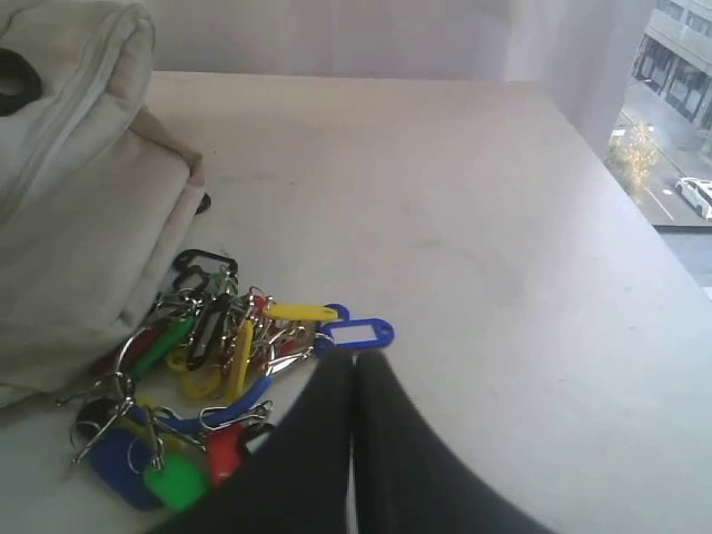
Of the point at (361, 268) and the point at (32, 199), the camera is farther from the point at (361, 268).
